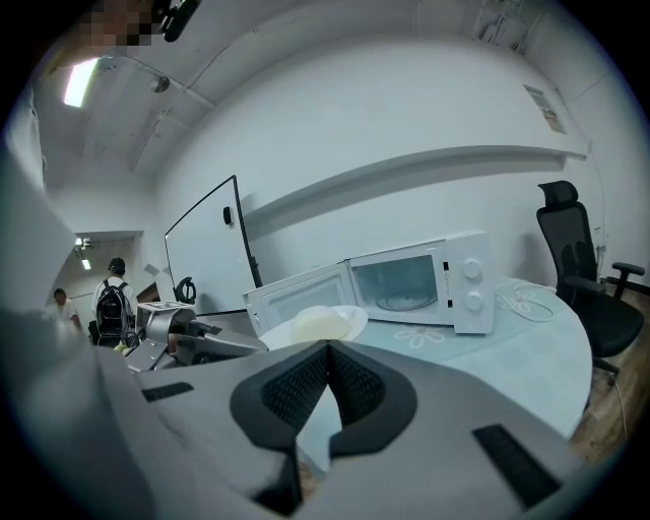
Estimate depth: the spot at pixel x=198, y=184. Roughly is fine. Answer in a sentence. Relative to the camera, the spot at pixel x=198, y=184 sits at a depth of 118 centimeters.
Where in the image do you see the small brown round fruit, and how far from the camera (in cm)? I can't spot any small brown round fruit.
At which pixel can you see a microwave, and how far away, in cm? x=428, y=276, 59 centimeters
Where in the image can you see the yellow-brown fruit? I can't see the yellow-brown fruit here.
